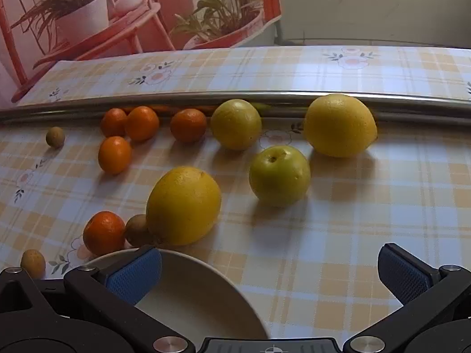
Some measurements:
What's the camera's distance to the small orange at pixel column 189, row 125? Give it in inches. 12.6 in.
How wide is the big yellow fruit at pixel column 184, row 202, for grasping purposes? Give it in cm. 5.2 cm.
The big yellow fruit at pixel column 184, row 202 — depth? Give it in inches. 9.0 in.
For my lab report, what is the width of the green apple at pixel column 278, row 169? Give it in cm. 4.6 cm.
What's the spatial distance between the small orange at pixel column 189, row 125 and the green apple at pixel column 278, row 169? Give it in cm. 12.2 cm.
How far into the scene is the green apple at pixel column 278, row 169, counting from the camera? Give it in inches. 9.6 in.
